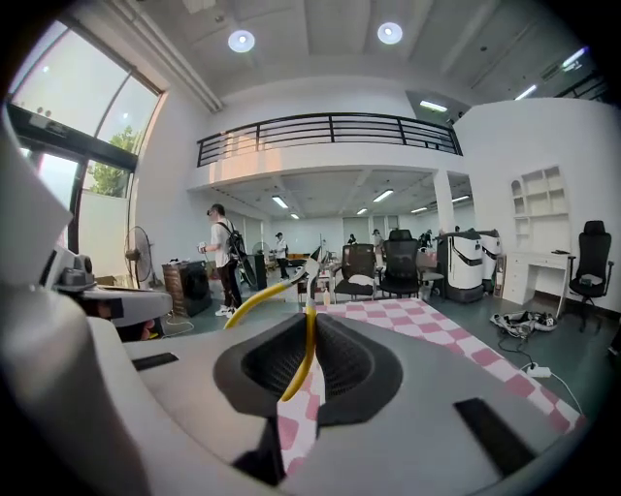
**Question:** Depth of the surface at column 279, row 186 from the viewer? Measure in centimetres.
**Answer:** 344.5 cm

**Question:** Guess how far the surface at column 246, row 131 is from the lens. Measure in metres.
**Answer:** 2.582 m

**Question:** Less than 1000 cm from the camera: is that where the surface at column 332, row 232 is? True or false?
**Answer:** true

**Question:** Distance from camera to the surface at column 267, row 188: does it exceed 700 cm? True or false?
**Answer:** false

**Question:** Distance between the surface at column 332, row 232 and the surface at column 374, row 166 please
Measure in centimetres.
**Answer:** 299.4 cm

